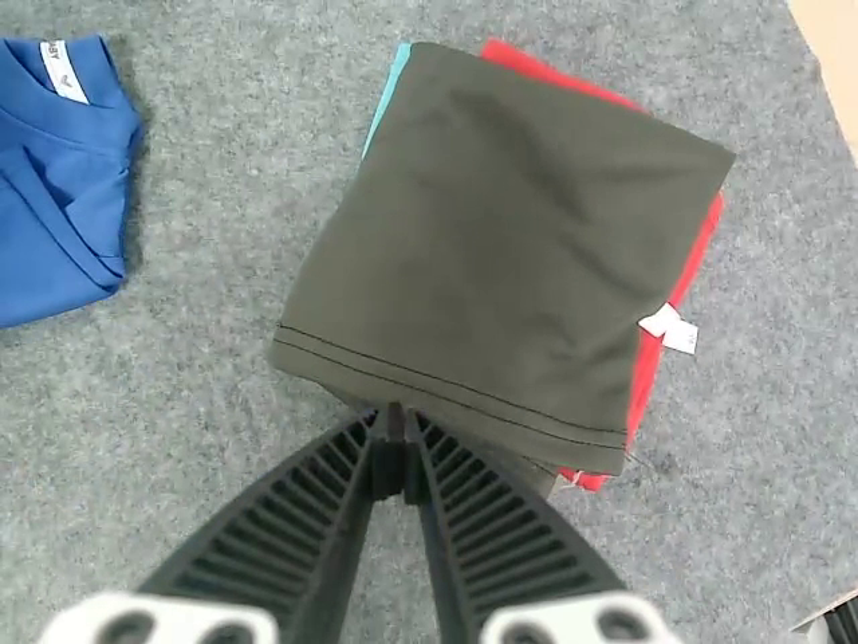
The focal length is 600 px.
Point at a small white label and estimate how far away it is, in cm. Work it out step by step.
Position in the image: (55, 54)
Endpoints: (50, 41), (72, 99)
Size in the image = √((72 - 50)² + (99 - 41)²) = 62 px
Actual size ≈ 3.1 cm
Distance = focal length · actual size / size in the image = 600 · 3.1 / 62 = 30.0 cm
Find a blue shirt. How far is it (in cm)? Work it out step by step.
Position in the image: (67, 150)
Endpoints: (71, 42), (71, 309)
Size in the image = 309 - 42 = 267 px
Actual size ≈ 12.9 cm
Distance = focal length · actual size / size in the image = 600 · 12.9 / 267 = 29.0 cm
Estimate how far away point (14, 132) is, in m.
0.281
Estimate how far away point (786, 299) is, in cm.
35.9
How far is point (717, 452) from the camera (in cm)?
33.6
